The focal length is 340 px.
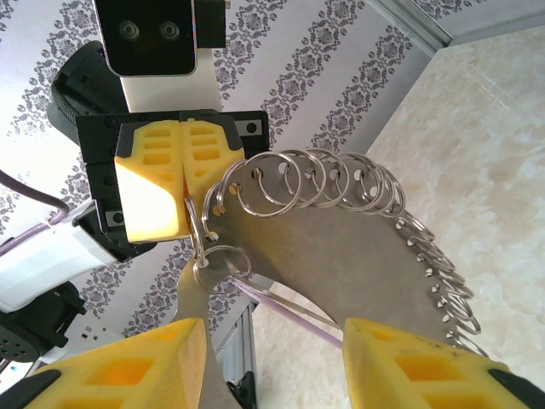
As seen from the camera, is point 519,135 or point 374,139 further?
point 374,139

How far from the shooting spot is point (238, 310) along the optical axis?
0.859 metres

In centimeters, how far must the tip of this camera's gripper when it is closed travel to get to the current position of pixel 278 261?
3.9

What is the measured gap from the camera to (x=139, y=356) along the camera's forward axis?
0.070m

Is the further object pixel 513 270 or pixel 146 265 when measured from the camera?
pixel 146 265

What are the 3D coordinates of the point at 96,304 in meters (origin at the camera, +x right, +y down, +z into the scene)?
(-0.431, 0.236, 0.813)

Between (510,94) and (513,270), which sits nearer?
(513,270)

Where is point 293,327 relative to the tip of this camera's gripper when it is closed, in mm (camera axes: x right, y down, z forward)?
(37, 180, 509)

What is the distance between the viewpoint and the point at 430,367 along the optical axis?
2.80 inches

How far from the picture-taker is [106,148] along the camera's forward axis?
0.171 m

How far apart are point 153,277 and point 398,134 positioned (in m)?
0.634

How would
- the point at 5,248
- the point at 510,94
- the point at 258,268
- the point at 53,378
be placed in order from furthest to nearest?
the point at 510,94
the point at 5,248
the point at 258,268
the point at 53,378

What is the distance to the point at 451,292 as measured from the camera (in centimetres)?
14.1

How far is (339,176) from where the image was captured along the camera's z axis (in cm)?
12.8

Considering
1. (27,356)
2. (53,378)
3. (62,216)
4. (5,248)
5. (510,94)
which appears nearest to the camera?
(53,378)

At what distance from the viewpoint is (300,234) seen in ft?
0.429

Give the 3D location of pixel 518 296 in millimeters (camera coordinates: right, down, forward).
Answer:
(216, 77, 291)

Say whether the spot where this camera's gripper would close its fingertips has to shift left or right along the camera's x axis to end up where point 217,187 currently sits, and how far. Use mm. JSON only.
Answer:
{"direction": "left", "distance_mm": 20}

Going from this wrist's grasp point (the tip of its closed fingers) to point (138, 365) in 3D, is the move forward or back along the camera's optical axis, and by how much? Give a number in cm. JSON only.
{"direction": "back", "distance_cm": 2.3}

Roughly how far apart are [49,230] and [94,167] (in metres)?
0.176

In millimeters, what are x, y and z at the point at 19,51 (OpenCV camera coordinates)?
(-478, -295, 626)

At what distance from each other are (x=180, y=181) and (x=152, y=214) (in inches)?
0.63

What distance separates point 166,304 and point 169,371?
83.5cm

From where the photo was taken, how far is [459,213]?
399 mm

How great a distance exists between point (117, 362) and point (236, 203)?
0.065m

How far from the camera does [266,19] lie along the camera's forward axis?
659 millimetres

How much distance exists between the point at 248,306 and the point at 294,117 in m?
0.477
